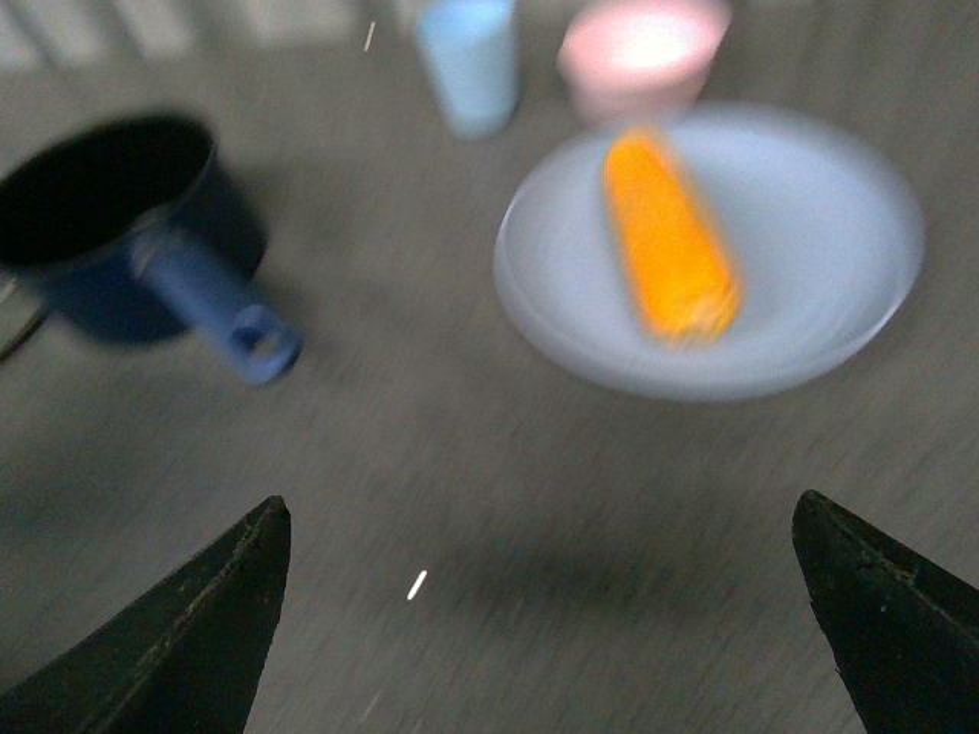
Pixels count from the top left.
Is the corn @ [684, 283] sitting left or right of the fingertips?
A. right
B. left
A
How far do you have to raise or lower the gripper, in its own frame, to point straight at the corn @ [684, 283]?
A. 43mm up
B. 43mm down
B
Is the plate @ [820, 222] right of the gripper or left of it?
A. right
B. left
A
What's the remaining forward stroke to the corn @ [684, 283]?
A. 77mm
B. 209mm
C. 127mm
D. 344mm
B
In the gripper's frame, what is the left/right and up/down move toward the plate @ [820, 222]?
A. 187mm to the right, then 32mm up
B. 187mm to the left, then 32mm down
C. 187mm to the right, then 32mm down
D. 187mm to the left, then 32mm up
C
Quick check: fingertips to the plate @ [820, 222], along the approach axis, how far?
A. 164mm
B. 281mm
B
